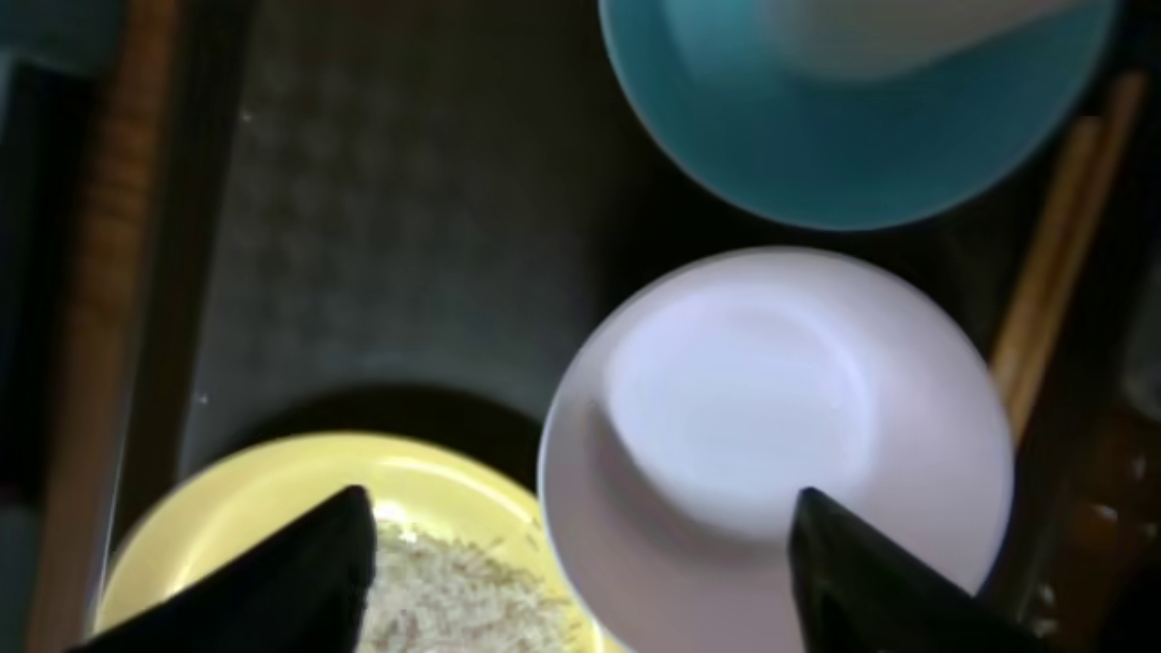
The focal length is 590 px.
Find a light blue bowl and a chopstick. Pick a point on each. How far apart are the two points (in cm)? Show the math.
Light blue bowl: at (831, 156), depth ≈ 18.0 cm
Chopstick: at (1098, 136), depth ≈ 18.2 cm
Gap across the image ≈ 8.5 cm
Depth gap = 18.2 - 18.0 = 0.2 cm
Total distance = √(gap across the image² + depth gap²) = √(8.5² + 0.2²) = 8.5 cm
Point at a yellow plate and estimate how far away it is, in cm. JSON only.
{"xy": [438, 492], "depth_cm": 19.7}
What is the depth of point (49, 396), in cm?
20.2
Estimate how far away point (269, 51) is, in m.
0.187
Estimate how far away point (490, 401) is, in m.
0.198
